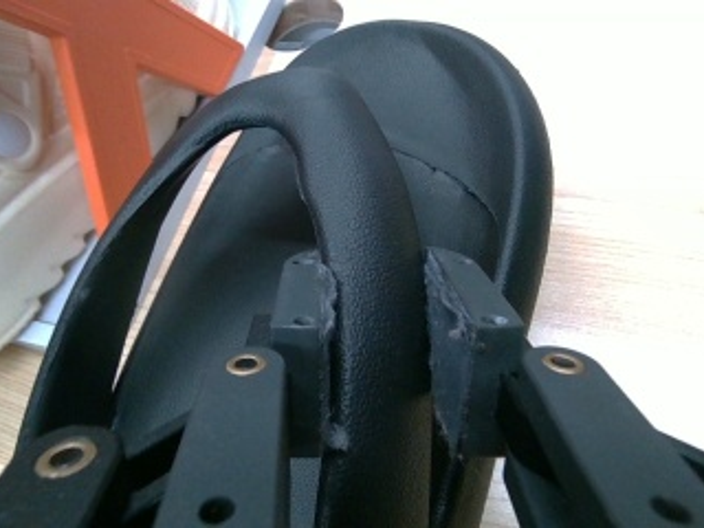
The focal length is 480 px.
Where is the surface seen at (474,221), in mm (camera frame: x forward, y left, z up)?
(130, -33, 12)

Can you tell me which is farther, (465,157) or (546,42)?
(546,42)

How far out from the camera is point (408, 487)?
3.25 inches

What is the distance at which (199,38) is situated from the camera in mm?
216

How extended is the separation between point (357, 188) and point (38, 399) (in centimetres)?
13.1

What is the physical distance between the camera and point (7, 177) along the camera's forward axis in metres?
0.172

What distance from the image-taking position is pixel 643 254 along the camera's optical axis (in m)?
0.166

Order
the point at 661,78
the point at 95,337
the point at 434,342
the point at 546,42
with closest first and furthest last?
the point at 434,342, the point at 95,337, the point at 661,78, the point at 546,42

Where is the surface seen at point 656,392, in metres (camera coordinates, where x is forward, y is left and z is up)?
(0.145, -0.091, -0.038)

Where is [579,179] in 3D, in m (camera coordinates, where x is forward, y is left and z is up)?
(0.186, -0.087, 0.033)

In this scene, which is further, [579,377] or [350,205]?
[350,205]

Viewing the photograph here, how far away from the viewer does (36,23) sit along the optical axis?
0.469 feet

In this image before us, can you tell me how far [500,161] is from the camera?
13.1 centimetres

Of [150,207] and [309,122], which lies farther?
[150,207]

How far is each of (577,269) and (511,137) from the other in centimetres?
6.4

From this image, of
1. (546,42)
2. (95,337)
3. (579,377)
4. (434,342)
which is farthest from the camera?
(546,42)

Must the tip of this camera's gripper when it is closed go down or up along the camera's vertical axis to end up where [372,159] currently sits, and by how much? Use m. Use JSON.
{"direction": "up", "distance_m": 0.028}

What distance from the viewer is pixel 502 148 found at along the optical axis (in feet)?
0.434

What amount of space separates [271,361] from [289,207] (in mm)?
103

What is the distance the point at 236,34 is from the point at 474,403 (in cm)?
25.5

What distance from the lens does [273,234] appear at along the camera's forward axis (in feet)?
0.543

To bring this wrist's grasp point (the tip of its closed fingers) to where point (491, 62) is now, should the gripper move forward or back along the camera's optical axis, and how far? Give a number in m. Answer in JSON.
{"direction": "forward", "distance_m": 0.039}

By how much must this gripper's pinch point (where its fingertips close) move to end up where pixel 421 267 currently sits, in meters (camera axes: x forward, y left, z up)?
(-0.017, -0.008, 0.006)

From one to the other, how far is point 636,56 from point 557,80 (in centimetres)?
3.4

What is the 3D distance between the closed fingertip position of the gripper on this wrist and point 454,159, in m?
0.057

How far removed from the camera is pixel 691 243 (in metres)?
0.165

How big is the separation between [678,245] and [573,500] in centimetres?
14.5
